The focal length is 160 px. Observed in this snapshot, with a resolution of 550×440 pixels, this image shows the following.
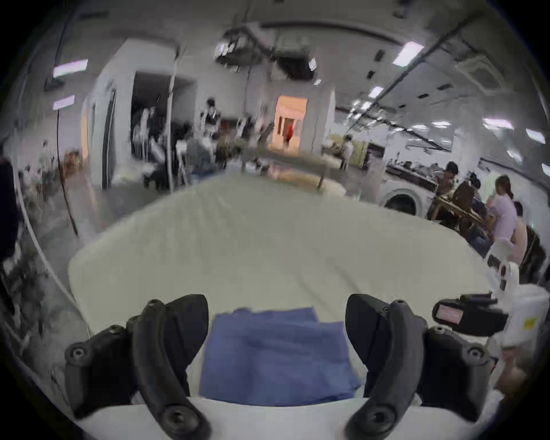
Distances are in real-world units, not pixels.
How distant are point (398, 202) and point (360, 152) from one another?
20.523 ft

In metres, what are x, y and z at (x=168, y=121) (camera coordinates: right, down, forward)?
(-0.629, -0.586, 0.712)

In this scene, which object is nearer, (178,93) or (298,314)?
(298,314)

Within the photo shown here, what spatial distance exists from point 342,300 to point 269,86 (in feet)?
22.096

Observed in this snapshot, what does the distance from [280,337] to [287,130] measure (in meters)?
6.389

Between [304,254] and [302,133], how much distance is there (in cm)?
603.2

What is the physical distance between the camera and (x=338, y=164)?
106.7cm

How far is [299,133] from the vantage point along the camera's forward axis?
5448mm

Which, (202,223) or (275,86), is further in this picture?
(275,86)

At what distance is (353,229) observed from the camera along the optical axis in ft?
1.918

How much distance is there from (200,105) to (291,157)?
4.192 metres

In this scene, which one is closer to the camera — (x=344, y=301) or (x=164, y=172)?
(x=344, y=301)

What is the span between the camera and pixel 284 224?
53.8 centimetres

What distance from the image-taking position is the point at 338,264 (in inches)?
15.64

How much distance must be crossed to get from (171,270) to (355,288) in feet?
1.385

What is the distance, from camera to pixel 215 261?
355mm

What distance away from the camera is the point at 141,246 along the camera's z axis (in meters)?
0.338

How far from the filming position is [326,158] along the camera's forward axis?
118.8cm

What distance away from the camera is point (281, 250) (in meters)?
0.421

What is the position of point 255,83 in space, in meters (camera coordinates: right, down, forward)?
(-0.668, -4.754, 4.336)

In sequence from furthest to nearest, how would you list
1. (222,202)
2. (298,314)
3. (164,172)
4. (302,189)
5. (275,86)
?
(275,86)
(164,172)
(302,189)
(222,202)
(298,314)

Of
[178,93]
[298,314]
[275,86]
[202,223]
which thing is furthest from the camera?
[275,86]

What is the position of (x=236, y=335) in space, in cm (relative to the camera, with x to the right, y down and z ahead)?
(-6.0, 17.7, 20.7)
